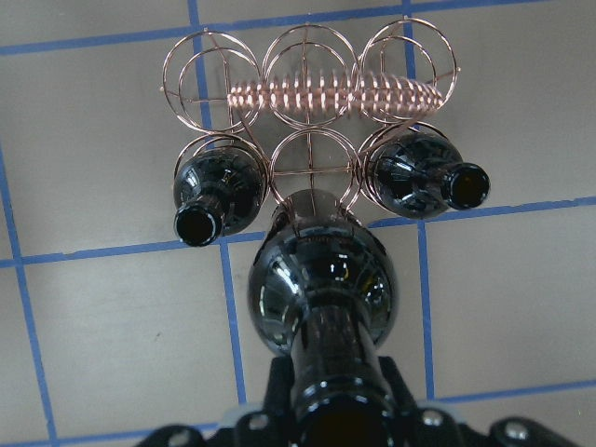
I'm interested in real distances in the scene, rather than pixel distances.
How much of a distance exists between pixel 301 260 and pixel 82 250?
45.3 centimetres

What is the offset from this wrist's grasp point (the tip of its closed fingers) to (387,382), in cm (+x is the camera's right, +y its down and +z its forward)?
(1.6, -0.8, -2.2)

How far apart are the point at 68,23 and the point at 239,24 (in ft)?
0.661

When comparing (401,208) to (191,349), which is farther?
(191,349)

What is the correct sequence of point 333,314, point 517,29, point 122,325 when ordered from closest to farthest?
1. point 333,314
2. point 517,29
3. point 122,325

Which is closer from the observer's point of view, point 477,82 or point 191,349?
point 477,82

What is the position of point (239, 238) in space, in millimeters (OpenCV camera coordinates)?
(-80, 23, 540)

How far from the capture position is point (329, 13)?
50.8cm

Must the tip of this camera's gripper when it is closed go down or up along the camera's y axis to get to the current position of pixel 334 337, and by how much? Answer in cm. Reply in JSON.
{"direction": "up", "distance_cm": 2.1}

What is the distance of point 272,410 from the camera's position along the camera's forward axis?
119mm

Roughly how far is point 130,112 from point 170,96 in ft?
0.182

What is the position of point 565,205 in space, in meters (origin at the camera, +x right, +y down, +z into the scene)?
(0.337, -0.020, 0.552)

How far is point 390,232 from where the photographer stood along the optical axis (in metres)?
0.552

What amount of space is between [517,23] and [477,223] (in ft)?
0.814

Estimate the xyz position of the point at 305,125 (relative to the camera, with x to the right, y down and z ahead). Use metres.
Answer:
(0.003, -0.112, 0.504)

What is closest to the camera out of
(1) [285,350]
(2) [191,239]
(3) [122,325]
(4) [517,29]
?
(1) [285,350]

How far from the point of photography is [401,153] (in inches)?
14.15

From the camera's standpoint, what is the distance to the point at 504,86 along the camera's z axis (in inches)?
21.09

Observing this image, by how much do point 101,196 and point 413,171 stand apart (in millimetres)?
395

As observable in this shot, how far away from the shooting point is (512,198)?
1.815 feet

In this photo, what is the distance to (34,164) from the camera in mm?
530

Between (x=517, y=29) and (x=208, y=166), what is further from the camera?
(x=517, y=29)

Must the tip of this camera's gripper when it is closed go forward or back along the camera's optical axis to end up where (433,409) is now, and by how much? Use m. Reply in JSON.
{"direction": "back", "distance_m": 0.042}

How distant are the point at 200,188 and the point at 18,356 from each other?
43.4 centimetres

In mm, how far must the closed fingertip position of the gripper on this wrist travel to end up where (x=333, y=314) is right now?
25

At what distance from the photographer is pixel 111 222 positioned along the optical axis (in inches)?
21.40

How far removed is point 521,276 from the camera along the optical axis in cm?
57.8
